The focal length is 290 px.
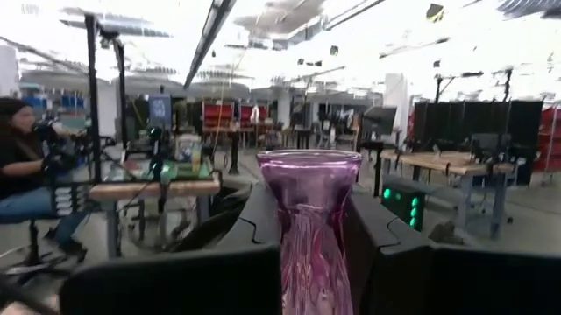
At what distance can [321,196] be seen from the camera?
9.8 centimetres

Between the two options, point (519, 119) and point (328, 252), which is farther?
point (519, 119)

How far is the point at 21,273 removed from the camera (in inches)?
74.50

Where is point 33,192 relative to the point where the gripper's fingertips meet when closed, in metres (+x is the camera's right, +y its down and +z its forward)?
(-1.533, 0.196, 1.639)

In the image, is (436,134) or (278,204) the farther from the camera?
(436,134)

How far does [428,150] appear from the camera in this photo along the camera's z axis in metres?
3.651

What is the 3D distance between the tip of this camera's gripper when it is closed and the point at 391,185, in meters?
3.724

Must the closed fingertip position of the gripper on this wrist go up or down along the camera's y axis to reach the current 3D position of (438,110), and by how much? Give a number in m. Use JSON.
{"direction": "up", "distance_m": 0.635}

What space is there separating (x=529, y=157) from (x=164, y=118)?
4370 millimetres

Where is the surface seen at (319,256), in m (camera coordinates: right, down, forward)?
(0.014, 0.034, 0.099)

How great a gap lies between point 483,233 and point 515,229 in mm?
445

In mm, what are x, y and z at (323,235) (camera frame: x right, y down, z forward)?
(15, 27, 99)

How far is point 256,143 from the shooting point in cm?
559.5

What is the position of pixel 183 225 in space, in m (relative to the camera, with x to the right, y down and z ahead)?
(-0.948, 0.672, 2.818)

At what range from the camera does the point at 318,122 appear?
5.537 m

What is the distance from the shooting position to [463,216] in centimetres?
307.3

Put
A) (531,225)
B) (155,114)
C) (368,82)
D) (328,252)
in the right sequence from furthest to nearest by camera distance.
(368,82), (531,225), (155,114), (328,252)

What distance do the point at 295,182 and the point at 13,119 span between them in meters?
2.404

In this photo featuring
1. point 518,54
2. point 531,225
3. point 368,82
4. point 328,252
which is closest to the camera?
point 328,252

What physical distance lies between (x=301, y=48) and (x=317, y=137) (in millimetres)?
1726

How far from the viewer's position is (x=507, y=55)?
13.143ft

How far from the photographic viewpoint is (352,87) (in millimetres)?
5380

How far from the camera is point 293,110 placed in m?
5.604

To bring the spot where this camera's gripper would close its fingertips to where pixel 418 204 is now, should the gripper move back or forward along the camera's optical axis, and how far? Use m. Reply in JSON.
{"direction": "forward", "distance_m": 3.163}

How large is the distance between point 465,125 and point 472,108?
0.756 feet

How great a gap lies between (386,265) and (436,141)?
4183 millimetres

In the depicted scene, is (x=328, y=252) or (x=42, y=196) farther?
(x=42, y=196)
